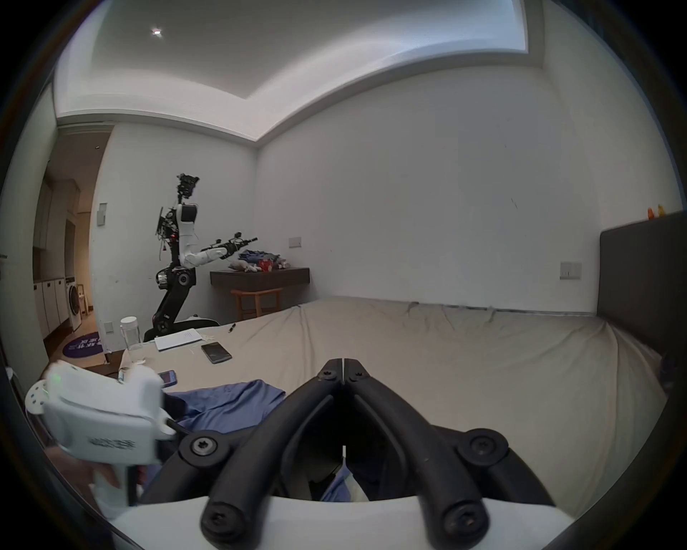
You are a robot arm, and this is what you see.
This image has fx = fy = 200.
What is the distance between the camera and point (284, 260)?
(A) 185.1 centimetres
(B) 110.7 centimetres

(A) 185.1 centimetres

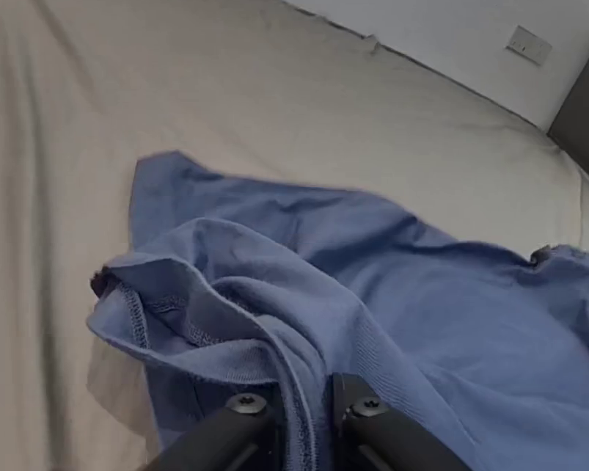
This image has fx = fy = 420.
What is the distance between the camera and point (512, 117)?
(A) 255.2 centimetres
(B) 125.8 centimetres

(B) 125.8 centimetres

